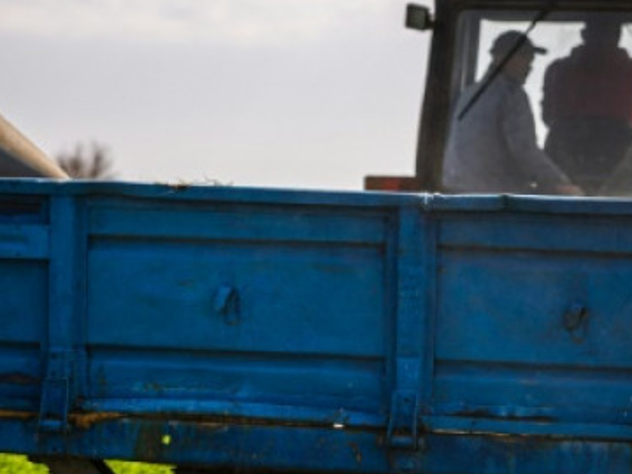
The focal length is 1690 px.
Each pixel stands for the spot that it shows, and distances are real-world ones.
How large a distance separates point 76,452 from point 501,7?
3.54 metres

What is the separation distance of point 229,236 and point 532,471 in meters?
1.19

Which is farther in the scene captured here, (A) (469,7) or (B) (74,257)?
(A) (469,7)

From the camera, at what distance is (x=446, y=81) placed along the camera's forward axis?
315 inches

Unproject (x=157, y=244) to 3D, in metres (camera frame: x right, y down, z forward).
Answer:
(-0.51, 0.03, 5.38)

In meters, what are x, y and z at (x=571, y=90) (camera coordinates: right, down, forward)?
(1.19, -0.68, 7.83)

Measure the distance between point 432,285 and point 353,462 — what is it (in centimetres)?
60

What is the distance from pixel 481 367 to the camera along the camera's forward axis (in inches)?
208

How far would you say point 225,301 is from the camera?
17.4 ft

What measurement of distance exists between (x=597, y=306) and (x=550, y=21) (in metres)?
2.94

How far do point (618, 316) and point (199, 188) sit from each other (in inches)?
53.7

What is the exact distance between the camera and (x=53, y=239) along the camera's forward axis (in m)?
5.35

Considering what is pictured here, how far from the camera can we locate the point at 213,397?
534 centimetres

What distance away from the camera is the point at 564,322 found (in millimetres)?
5231

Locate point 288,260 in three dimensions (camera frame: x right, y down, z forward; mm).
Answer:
(-86, 74, 5313)

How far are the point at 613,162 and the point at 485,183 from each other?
626 millimetres

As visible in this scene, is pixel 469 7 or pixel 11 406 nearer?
pixel 11 406

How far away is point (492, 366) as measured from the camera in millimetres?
5271

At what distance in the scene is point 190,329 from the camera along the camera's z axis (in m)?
5.34

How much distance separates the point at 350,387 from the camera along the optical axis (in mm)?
5296

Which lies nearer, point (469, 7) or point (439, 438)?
point (439, 438)
